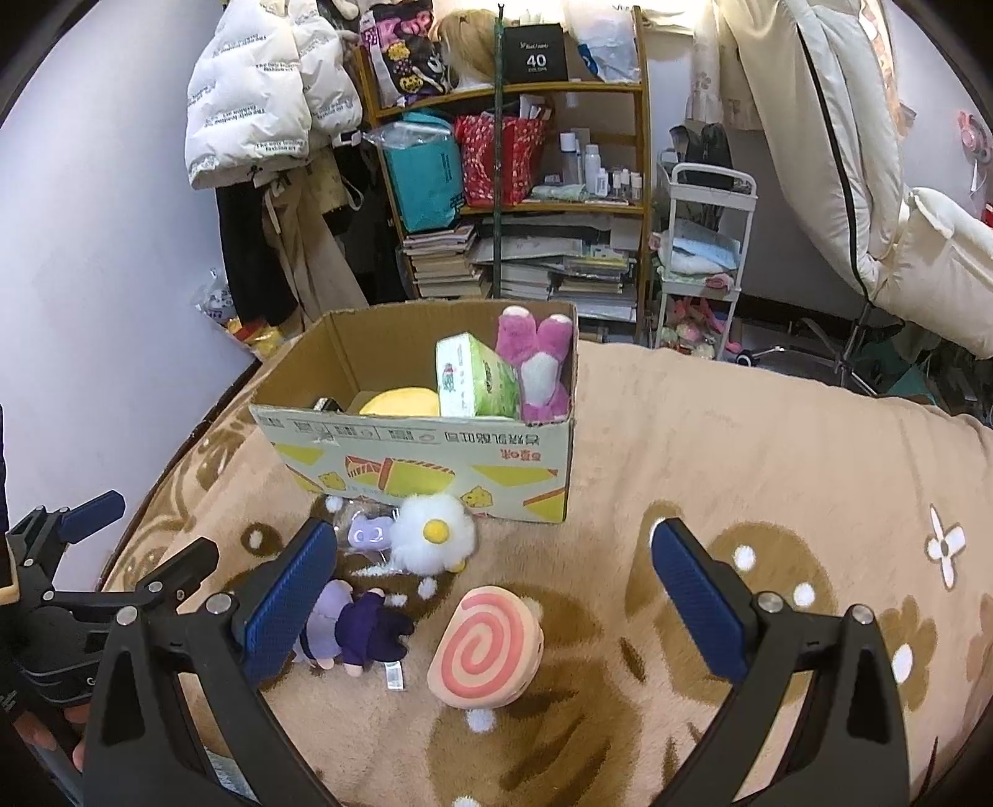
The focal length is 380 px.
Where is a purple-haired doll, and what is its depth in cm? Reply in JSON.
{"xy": [353, 627], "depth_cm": 22.4}
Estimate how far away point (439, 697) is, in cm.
17.3
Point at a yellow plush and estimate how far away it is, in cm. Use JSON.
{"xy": [399, 402], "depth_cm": 33.1}
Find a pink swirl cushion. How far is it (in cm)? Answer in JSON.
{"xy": [486, 649], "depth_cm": 18.7}
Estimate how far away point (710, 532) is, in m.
0.262
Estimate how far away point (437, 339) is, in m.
0.354
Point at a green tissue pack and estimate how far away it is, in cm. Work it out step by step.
Position in the image: (474, 379)
Endpoints: (475, 337), (479, 416)
Size in pixels = √((479 - 475)² + (416 - 337)²) = 79 px
True size ≈ 4.9 cm
Distance from the camera = focal length · true size / size in pixels = 380 · 4.9 / 79 = 23.6 cm
